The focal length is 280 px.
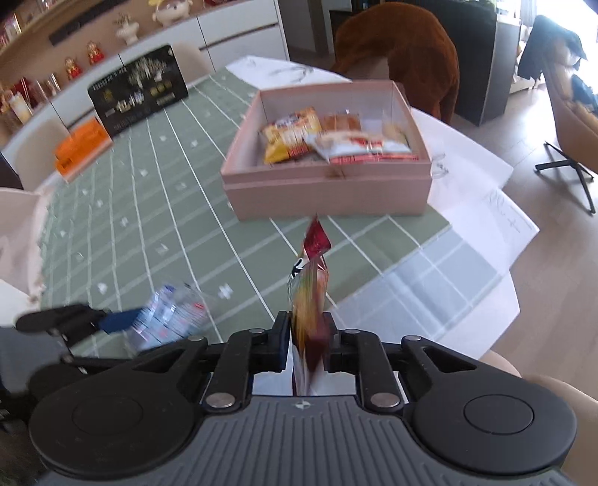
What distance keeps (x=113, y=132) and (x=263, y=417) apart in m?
0.752

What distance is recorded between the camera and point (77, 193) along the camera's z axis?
43.2 centimetres

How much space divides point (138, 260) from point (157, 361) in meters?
0.271

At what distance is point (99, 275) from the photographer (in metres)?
0.292

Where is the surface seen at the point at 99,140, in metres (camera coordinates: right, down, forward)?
(-0.474, -0.261, 0.486)

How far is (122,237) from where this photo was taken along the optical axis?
323 mm

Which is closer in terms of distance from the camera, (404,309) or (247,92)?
(404,309)

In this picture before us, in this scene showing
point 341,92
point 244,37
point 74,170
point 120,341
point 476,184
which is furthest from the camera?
point 244,37

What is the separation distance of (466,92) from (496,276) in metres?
1.985

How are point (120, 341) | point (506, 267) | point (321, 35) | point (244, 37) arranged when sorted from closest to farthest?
point (506, 267)
point (120, 341)
point (244, 37)
point (321, 35)

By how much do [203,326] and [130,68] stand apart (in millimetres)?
628

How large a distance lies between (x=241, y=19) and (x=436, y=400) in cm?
158.7

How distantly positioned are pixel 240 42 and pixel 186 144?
113.5 cm

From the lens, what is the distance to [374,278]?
237mm

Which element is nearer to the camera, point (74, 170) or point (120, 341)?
point (120, 341)

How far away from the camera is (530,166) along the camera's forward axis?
1.305 metres

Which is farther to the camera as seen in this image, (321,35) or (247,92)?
(321,35)

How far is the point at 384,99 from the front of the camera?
1.116 ft

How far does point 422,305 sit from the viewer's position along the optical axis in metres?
0.216

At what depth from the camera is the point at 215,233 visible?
29.5cm

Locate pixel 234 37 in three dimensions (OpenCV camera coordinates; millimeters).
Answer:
(-343, -1096, 1083)

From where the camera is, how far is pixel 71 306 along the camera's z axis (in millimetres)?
178

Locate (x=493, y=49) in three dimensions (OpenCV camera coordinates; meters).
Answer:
(1.186, -1.253, 1.061)
